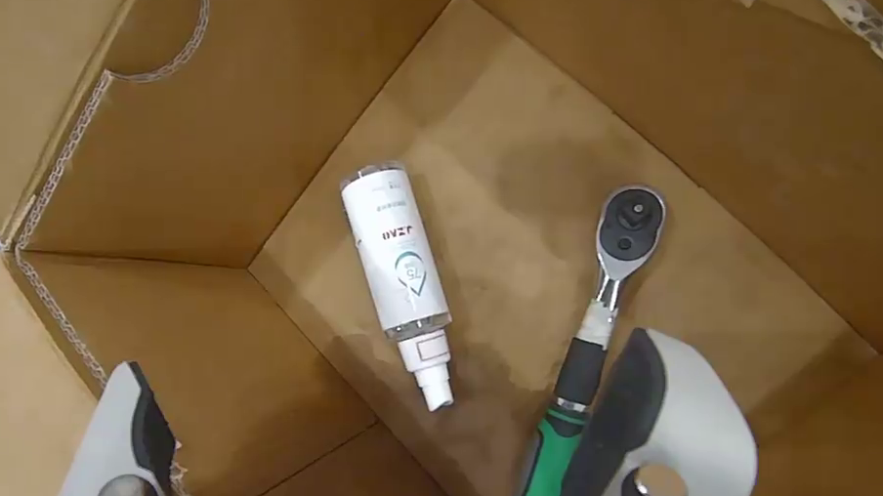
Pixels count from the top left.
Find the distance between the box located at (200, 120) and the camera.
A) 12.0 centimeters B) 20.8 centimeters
B)

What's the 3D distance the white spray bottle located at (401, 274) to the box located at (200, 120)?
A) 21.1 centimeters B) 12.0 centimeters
B)

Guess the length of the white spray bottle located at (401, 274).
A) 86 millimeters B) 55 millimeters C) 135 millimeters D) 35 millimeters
C)

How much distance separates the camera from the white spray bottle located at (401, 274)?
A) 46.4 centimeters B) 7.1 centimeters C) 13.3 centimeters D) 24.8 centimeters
D)

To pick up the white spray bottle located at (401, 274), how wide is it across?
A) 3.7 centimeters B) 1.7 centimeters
A)

